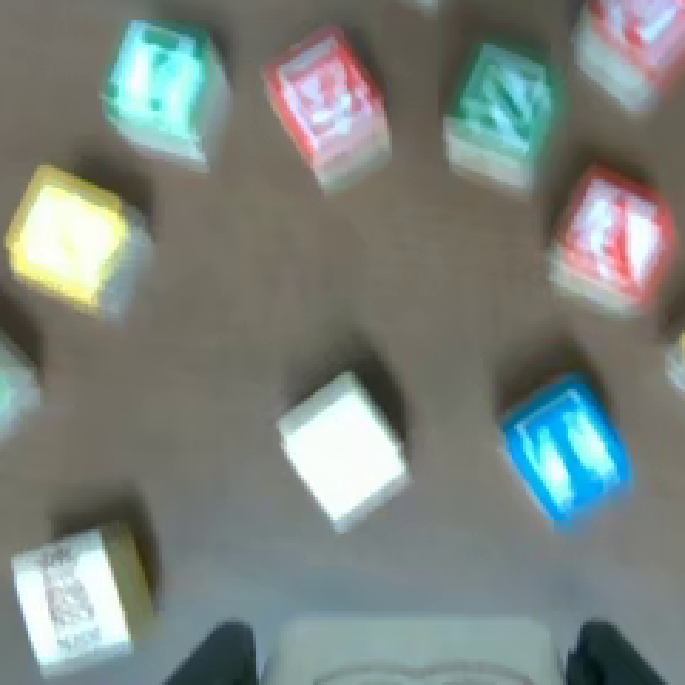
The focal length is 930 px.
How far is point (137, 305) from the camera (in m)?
0.32
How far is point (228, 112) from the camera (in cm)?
32.7
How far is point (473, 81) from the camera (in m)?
0.30
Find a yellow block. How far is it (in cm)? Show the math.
Position in the image: (66, 234)
Endpoints: (44, 289), (91, 185)
Span in the image = √((91 − 44)² + (289 − 185)²) = 114 px
Real span ≈ 3.7 cm
Depth = focal length × real span / span in the image = 930 × 3.7 / 114 = 30.2 cm
